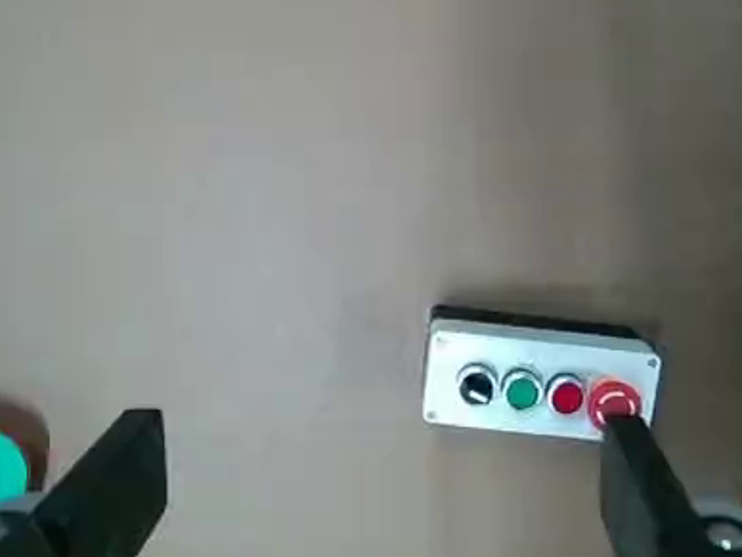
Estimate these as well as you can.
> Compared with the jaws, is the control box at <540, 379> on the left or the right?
Right.
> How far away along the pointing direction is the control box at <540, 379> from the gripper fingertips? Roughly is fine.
~15 inches.
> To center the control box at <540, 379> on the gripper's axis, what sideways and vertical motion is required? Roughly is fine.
Right 3 inches; down 6 inches.
